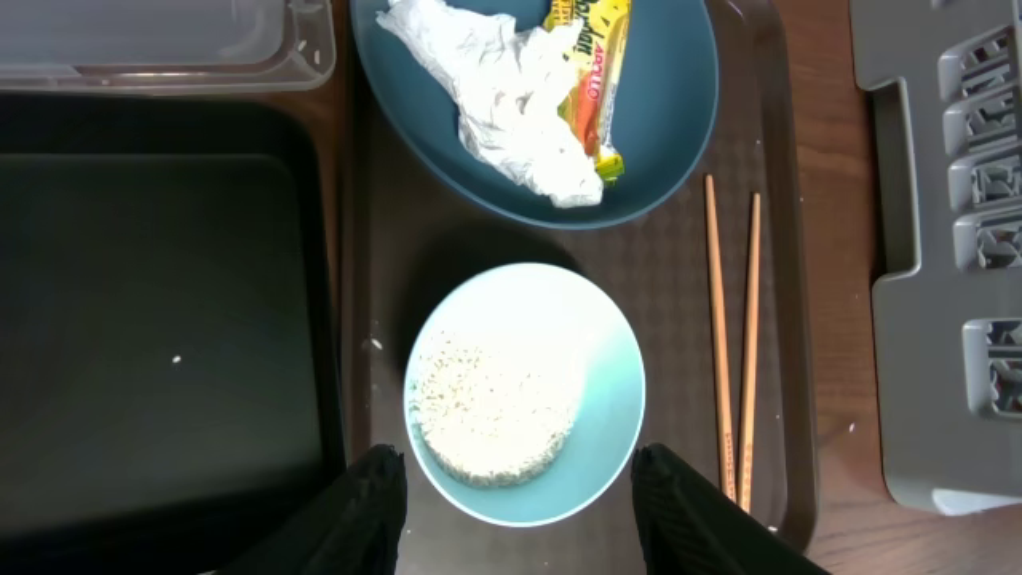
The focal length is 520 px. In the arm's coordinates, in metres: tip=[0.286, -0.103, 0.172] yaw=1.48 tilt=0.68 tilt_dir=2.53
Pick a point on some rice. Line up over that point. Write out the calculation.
Rice: pixel (495, 398)
Where the gripper would land: (378, 396)
Error right in the picture: about 0.056 m
Error up in the picture: about 0.000 m
Picture right, in the arm's axes = (cos(yaw), sin(yaw)) = (cos(1.48), sin(1.48)) = (0.091, 0.996)
Picture up, in the arm's axes = (-sin(yaw), cos(yaw)) = (-0.996, 0.091)
Move = error right * picture right + error up * picture up = 0.056 * (0.091, 0.996) + 0.000 * (-0.996, 0.091) = (0.005, 0.056) m
New position = tip + move = (0.286, -0.103) + (0.005, 0.056) = (0.291, -0.047) m
Distance to move = sqrt(0.005^2 + 0.056^2) = 0.056 m
Lined up before moving (within 0.02 m)? 0.056 >= 0.02, so no
